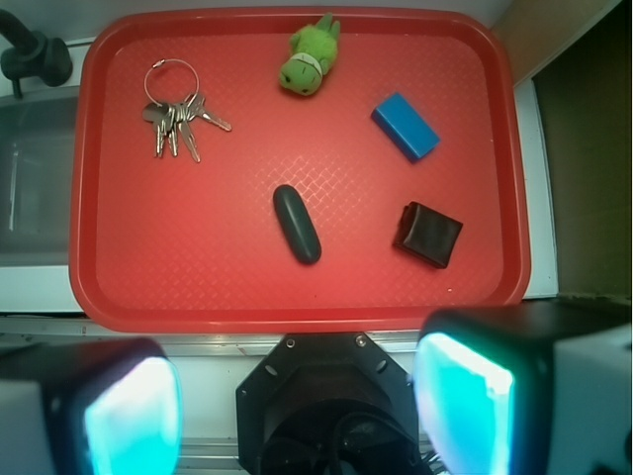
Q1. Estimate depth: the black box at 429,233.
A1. 26.0 cm

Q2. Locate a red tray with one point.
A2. 199,267

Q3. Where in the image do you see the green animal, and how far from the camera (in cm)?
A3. 310,57, 26.8 cm

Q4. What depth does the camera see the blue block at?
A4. 28.0 cm

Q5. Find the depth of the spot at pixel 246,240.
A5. 28.1 cm

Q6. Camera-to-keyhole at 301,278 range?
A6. I don't see any keyhole in this image.

